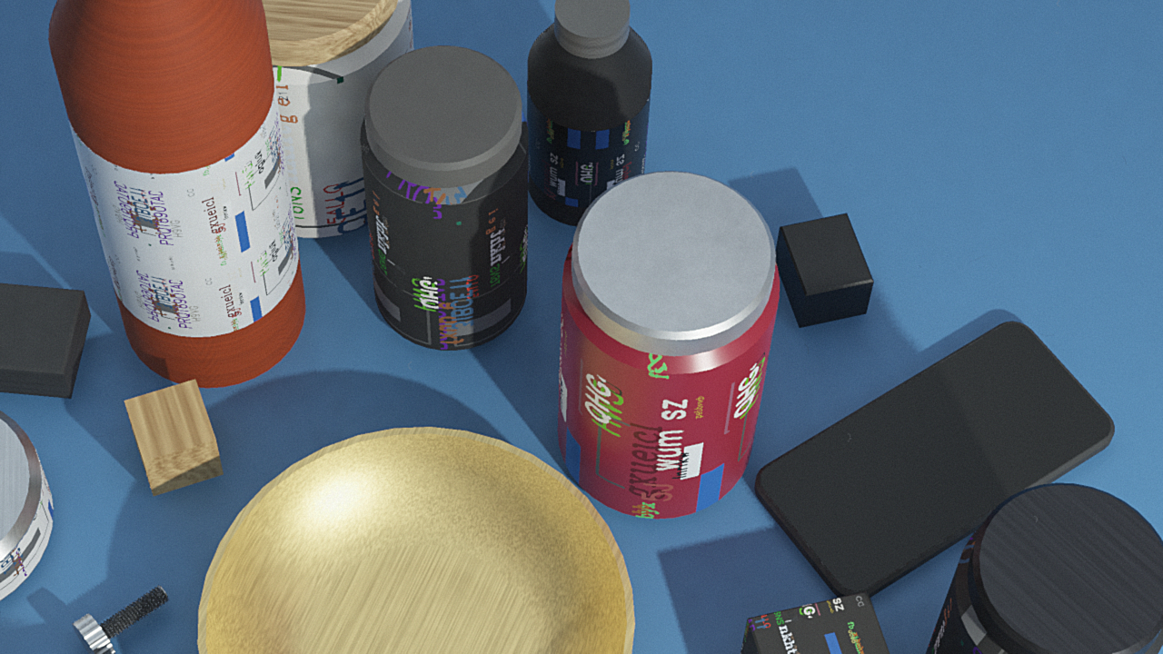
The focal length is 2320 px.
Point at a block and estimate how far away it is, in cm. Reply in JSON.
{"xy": [823, 270], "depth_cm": 96.2}
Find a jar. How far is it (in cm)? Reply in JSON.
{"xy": [664, 342], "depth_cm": 81.6}
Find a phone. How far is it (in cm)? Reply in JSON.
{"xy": [932, 460], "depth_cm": 93.6}
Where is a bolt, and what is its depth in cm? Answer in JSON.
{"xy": [117, 622], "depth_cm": 88.5}
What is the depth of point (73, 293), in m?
0.953
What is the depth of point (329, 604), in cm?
90.0
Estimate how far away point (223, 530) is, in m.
0.921
